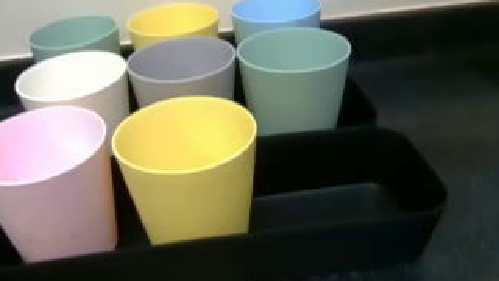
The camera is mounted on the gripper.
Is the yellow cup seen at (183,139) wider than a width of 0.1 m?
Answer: No.
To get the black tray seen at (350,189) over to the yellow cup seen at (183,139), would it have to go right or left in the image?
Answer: Left.
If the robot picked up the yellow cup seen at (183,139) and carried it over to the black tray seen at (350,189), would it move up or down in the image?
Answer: Down.
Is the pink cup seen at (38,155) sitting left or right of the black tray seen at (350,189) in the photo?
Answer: Left.
